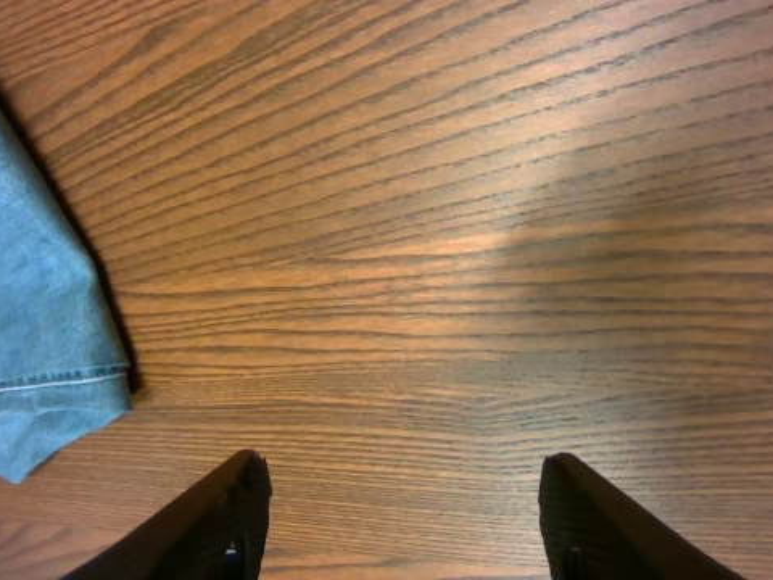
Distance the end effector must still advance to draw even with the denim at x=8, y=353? Estimated 8.0 inches.
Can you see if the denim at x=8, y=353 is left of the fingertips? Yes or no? Yes
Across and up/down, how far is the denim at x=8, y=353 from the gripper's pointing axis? Move 9.7 inches to the left and 3.9 inches down.
